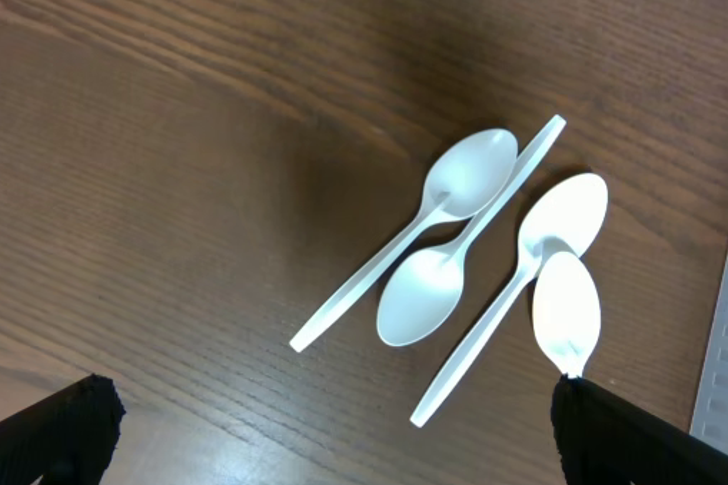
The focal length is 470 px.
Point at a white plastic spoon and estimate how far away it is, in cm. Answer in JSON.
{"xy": [567, 304], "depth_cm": 25.2}
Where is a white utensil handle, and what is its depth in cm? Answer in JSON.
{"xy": [468, 349], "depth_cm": 25.5}
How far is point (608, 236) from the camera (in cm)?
26.6
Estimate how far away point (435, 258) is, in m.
0.255
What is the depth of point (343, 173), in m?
0.269
